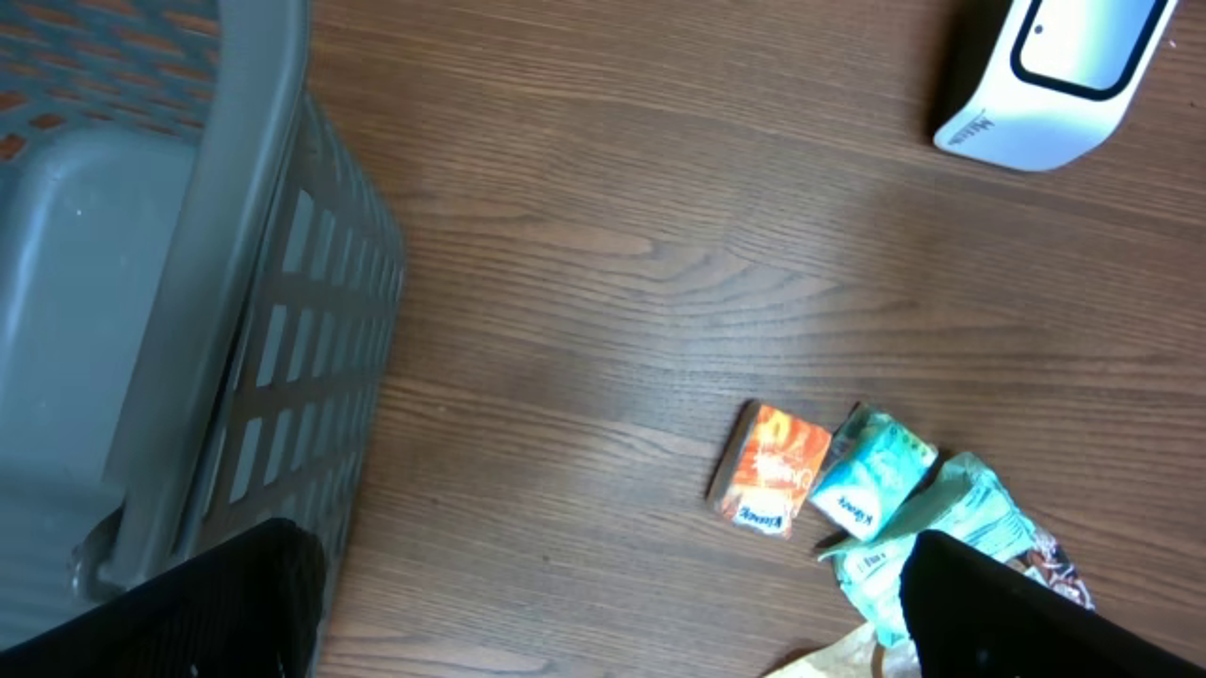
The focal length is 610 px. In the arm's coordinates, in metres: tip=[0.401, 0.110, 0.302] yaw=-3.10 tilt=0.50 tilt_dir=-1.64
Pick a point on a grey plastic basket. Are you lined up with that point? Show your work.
Grey plastic basket: pixel (202, 238)
Spot straight below the gripper: (574, 411)
Error right in the picture ≈ -0.075 m
Error up in the picture ≈ 0.053 m
Picture right, in the arm's axes = (cos(yaw), sin(yaw)) = (cos(-3.10), sin(-3.10)) = (-0.999, -0.042)
Picture up, in the arm's axes = (-sin(yaw), cos(yaw)) = (0.042, -0.999)
Move = error right · picture right + error up · picture up = -0.075 · (-0.999, -0.042) + 0.053 · (0.042, -0.999) = (0.077, -0.050) m
New position = tip + move = (0.401, 0.110) + (0.077, -0.050) = (0.478, 0.060) m
Distance to move = √(0.077² + (-0.050)²) = 0.092 m
Lined up (within 0.02 m)? 0.092 ≥ 0.02, so no
